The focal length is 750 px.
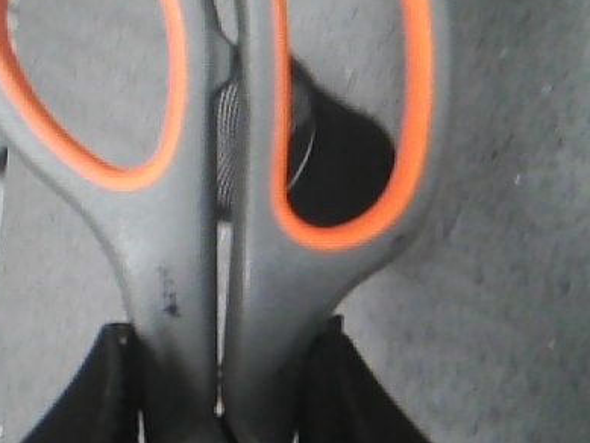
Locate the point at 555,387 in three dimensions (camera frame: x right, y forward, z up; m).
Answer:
(0.117, 0.360, -0.074)

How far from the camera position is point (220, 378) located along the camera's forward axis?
4.52 inches

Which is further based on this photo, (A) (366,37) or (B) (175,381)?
(A) (366,37)

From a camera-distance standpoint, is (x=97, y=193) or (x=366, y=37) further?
(x=366, y=37)

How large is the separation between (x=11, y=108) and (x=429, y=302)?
318 mm

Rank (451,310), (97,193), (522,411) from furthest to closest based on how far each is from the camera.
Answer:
(451,310) → (522,411) → (97,193)

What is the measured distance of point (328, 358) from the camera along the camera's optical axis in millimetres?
104

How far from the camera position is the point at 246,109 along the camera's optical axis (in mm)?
106

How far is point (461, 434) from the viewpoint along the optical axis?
14.86 inches

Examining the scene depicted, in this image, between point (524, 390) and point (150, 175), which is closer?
point (150, 175)

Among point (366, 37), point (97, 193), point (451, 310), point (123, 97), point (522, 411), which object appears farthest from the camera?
point (123, 97)

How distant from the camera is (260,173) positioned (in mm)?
106

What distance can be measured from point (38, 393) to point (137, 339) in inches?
18.26

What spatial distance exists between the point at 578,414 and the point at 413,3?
11.36 inches

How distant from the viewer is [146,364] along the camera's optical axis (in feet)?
0.356

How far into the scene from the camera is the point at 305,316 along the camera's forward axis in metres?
0.109

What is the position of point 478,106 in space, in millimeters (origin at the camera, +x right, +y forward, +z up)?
(96, 402, 61)

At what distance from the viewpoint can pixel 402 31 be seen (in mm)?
433

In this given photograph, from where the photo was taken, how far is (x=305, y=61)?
464 millimetres

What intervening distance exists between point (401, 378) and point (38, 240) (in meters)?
0.305

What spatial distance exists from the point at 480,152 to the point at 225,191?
0.979 feet

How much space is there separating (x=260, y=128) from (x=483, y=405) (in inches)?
11.88

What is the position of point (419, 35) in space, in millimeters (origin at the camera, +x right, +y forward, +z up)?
(18, 112, 28)
